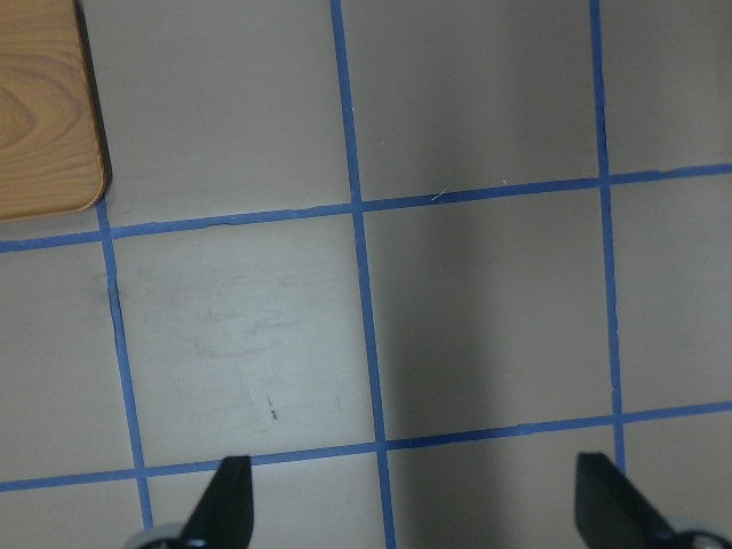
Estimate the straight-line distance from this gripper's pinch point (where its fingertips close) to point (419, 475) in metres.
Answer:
0.405

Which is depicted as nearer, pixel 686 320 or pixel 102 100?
pixel 102 100

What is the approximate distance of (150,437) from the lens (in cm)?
52.6

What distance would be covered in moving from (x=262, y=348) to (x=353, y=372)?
0.093m

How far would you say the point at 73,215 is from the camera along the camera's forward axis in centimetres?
50.3

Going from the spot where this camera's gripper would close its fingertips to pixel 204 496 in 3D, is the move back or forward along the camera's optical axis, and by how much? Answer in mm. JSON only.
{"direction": "back", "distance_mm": 38}

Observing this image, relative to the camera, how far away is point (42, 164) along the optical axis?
49.5 centimetres

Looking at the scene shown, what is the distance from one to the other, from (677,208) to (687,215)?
0.013 metres

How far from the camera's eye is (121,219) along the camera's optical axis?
505mm

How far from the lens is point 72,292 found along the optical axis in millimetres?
510

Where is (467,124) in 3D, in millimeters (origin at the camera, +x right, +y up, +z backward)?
(92, 143, -505)

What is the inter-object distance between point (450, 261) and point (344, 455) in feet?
0.728

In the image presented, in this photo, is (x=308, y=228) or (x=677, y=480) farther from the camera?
(x=677, y=480)

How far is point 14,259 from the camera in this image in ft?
1.659

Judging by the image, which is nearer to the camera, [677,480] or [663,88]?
[663,88]

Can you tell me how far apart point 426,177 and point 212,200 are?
20.6 centimetres

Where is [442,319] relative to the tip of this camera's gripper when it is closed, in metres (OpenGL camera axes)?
(0.058, 0.013, -0.362)

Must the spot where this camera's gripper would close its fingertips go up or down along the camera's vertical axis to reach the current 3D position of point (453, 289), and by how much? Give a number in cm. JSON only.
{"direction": "up", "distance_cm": 4.2}

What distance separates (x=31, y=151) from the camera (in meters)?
0.494

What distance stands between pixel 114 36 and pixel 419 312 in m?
0.387

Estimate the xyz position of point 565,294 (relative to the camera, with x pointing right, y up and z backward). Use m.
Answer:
(0.192, -0.021, -0.523)

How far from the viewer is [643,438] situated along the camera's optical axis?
539mm

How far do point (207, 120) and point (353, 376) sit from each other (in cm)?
28.4

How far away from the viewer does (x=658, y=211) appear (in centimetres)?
51.8

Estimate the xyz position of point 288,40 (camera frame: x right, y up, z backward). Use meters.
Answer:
(-0.077, 0.218, -0.494)
